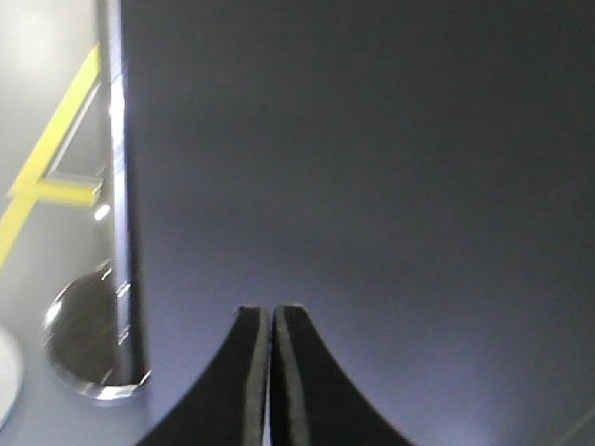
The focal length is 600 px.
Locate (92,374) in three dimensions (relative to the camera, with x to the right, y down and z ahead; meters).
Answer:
(-0.384, 0.284, 1.133)

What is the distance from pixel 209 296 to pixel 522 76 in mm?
334

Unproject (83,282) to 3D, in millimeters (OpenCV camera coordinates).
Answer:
(-447, 126, 1257)

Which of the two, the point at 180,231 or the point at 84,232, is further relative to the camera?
the point at 84,232

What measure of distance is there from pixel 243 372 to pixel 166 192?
363 millimetres

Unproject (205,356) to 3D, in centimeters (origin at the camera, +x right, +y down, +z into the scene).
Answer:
(-9.8, 14.2, 64.7)

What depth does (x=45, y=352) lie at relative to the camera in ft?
3.783

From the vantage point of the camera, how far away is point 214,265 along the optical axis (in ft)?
1.651

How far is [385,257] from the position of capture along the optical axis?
1.509ft

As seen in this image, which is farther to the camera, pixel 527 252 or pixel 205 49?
pixel 527 252

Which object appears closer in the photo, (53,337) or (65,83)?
(53,337)

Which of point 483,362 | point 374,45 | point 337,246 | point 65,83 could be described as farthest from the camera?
point 65,83

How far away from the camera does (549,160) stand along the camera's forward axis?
344 millimetres

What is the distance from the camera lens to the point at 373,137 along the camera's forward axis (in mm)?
366

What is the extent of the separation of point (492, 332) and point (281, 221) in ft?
0.664

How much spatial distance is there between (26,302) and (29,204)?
279mm

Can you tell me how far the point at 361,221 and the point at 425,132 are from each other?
9.6 cm

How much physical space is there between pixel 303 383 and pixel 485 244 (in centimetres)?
36.3

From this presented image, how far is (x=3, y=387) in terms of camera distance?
110.9 centimetres

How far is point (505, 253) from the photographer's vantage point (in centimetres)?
42.9

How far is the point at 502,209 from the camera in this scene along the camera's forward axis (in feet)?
1.295

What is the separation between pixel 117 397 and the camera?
112.7 cm

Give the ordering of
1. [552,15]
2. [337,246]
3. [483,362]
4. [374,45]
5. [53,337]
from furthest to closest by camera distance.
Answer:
[53,337], [483,362], [337,246], [374,45], [552,15]
